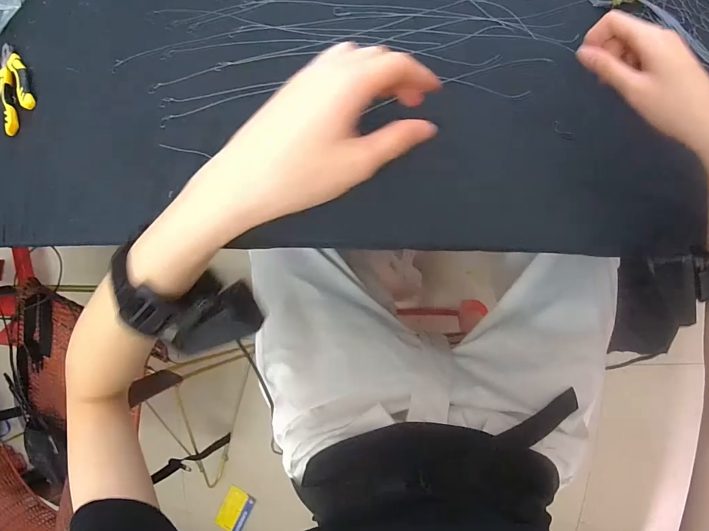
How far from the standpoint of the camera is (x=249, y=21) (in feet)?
1.046

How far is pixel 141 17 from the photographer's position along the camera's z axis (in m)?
0.344

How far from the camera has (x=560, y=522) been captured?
861 mm

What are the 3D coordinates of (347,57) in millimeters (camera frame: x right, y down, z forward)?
(-6, -107, 197)

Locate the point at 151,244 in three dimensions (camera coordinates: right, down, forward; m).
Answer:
(-0.105, -0.011, 0.197)

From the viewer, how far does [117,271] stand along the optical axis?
0.663 ft

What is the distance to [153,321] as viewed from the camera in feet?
0.701

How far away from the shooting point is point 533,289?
0.481 meters

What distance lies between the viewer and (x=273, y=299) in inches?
19.68

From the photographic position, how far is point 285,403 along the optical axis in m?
0.462

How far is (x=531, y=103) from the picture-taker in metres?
0.279
